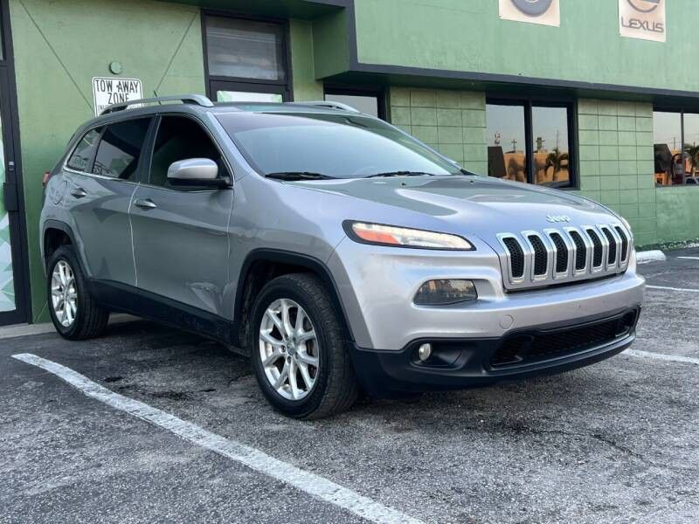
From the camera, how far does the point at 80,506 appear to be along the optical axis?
9.73 feet

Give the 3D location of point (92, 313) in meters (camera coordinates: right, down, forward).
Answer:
(-2.06, 0.41, 6.01)

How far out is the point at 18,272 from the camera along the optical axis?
753 cm

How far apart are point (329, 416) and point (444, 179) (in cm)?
162

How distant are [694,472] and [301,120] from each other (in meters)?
3.09

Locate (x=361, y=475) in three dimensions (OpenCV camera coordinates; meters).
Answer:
(0.05, 0.91, 3.19)

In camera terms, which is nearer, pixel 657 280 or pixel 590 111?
pixel 657 280

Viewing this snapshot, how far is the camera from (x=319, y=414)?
12.4 feet

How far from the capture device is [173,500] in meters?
2.98

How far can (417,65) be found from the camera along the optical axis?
988cm

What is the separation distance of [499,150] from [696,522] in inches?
389

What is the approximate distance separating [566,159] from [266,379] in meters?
10.2

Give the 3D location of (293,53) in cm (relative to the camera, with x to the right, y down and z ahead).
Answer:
(-71, -262, 945)

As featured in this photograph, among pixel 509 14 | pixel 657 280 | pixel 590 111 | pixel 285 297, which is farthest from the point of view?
pixel 590 111

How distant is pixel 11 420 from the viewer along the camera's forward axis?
411cm

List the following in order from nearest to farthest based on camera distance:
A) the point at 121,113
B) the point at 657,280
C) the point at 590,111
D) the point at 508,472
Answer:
the point at 508,472 < the point at 121,113 < the point at 657,280 < the point at 590,111

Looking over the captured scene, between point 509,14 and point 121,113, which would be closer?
point 121,113

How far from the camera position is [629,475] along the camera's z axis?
3119 mm

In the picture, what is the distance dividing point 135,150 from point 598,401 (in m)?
3.50

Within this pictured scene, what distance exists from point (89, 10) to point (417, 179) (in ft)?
17.0

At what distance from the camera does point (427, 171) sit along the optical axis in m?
4.78

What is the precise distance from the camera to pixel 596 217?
13.2 feet

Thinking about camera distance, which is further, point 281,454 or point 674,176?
point 674,176
